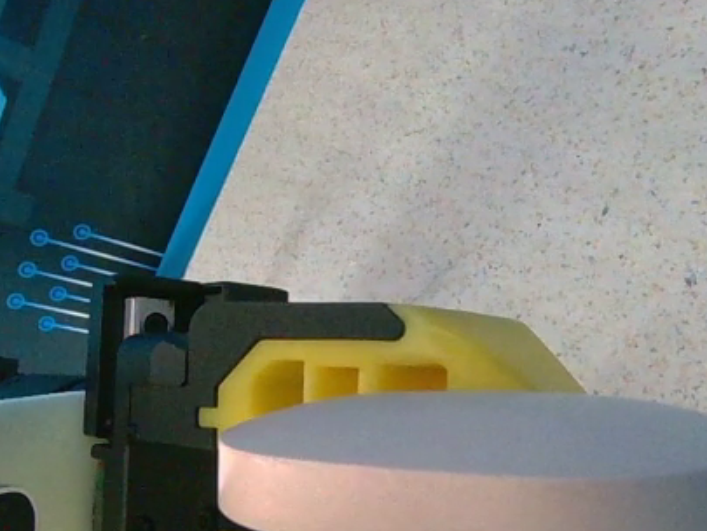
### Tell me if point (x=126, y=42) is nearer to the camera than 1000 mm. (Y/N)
Y.

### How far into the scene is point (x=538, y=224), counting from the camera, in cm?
Around 42.5 cm.

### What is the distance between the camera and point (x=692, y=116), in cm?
Around 37.6 cm.

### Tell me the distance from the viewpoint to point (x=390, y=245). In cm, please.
Around 51.1 cm.

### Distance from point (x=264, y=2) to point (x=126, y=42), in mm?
Around 154 mm.

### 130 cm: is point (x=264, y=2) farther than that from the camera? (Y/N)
N.

